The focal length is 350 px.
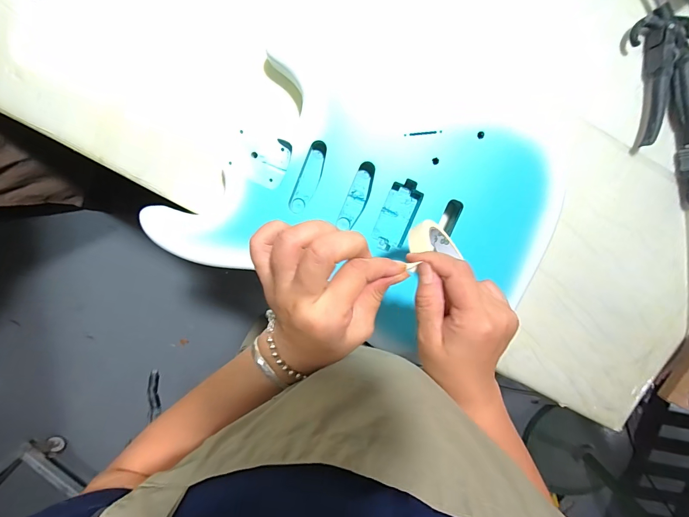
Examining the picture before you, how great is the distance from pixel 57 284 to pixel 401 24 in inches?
56.07

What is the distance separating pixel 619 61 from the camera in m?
0.422

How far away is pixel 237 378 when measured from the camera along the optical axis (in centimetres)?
27.7

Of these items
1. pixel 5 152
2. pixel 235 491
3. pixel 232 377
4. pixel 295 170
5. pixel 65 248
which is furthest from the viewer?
pixel 65 248

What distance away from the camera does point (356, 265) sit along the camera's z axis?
21.9 centimetres

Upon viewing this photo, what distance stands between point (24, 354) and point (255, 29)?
1573 mm

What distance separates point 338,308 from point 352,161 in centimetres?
24.4

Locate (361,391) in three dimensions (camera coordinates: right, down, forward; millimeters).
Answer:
(11, 85, 221)

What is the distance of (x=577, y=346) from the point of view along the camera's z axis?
0.482m

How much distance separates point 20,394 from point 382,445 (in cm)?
176.9

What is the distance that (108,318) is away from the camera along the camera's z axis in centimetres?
127.8

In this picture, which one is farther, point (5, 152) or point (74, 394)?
point (74, 394)

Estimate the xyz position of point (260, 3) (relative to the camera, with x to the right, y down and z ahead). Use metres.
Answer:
(-0.107, -0.322, 0.438)

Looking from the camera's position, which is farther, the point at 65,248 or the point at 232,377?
the point at 65,248

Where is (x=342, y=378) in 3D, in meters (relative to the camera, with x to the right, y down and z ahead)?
(-0.001, 0.081, 0.236)

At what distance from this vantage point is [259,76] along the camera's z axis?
0.411 m

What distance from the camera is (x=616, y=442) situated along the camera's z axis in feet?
3.896

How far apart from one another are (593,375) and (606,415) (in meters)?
0.061

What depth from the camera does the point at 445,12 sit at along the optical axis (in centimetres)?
47.4

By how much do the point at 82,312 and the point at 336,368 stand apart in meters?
1.398

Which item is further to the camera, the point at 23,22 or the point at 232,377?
the point at 23,22

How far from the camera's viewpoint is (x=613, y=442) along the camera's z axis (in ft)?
3.932

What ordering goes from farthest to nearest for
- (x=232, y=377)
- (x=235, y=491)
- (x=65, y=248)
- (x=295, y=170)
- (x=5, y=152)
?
(x=65, y=248) → (x=5, y=152) → (x=295, y=170) → (x=232, y=377) → (x=235, y=491)
